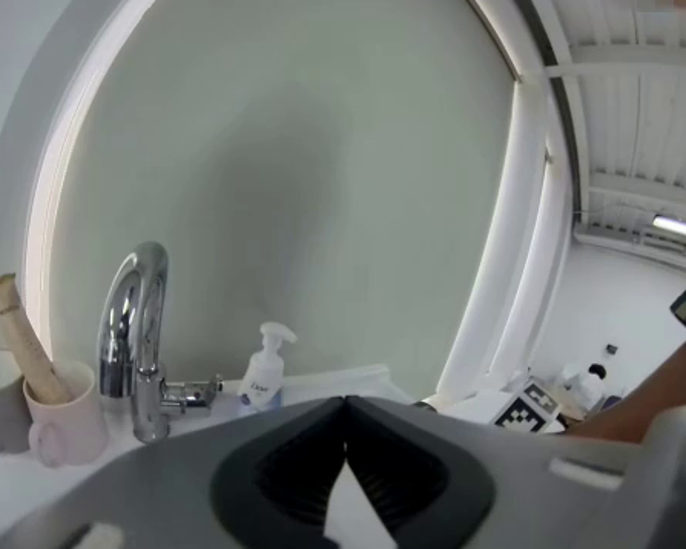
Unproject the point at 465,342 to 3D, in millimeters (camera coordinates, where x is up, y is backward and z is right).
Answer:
(-369, -1159, 677)

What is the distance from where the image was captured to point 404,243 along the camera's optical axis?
74.8 cm

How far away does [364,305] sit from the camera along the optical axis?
0.699 meters

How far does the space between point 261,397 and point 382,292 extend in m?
0.533

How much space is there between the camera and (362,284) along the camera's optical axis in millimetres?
675

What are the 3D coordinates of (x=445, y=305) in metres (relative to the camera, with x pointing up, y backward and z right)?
(-0.142, -1.015, 0.475)

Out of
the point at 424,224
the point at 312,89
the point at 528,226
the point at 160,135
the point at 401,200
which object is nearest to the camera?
the point at 160,135

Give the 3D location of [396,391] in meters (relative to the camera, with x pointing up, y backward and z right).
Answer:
(-0.289, -0.524, 0.134)

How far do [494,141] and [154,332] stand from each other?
59.76 inches

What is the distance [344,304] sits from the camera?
652 mm

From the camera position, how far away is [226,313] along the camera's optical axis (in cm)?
45.2

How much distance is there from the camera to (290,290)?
0.538 meters

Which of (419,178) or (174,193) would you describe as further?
(419,178)

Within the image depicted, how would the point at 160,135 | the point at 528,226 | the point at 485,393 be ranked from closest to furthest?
the point at 160,135
the point at 528,226
the point at 485,393

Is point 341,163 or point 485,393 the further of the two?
point 485,393

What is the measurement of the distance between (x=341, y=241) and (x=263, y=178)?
247mm

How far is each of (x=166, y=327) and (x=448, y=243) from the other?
0.977m

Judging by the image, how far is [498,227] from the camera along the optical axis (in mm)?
1140

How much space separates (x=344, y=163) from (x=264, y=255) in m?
0.302

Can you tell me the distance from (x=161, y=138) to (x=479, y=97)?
4.197 ft

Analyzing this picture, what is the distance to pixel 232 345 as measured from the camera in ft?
1.546

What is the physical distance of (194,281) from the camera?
0.402m

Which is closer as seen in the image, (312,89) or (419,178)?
(312,89)
